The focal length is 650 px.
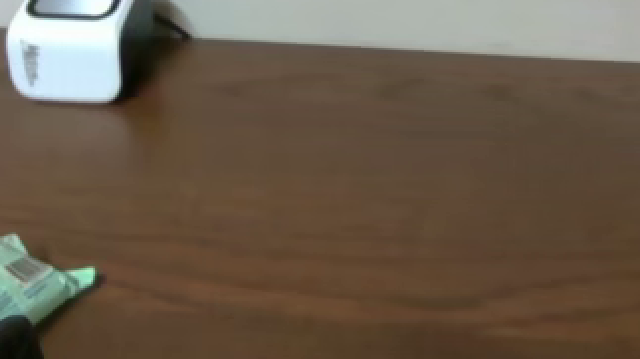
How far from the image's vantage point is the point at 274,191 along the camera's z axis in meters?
0.412

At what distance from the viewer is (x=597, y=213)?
15.28 inches

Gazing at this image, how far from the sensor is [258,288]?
34.0cm

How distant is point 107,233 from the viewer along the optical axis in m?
0.379

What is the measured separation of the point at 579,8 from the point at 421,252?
1.051 feet

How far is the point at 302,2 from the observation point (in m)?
0.582

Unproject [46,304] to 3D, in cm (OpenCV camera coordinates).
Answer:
(-12.9, 5.9, 31.6)

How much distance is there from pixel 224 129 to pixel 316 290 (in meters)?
0.177

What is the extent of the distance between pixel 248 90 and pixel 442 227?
222 millimetres

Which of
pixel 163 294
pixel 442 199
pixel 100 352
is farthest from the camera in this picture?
pixel 442 199

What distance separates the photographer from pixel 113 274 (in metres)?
0.351

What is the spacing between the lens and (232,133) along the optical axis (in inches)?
18.53

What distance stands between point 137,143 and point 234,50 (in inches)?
6.72

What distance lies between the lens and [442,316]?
322 millimetres

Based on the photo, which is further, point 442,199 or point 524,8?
point 524,8

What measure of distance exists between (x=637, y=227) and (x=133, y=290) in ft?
0.948

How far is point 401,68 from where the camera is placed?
55.9 centimetres

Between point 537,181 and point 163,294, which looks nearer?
point 163,294

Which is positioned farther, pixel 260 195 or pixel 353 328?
pixel 260 195

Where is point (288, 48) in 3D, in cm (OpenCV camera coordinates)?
(-2.9, -12.2, 59.7)

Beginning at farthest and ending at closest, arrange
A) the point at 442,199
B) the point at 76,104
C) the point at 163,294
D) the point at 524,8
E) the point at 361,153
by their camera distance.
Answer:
1. the point at 524,8
2. the point at 76,104
3. the point at 361,153
4. the point at 442,199
5. the point at 163,294

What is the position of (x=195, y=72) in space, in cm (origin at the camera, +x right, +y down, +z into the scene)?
(-10.6, -9.2, 55.3)

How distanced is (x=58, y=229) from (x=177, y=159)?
0.090 meters
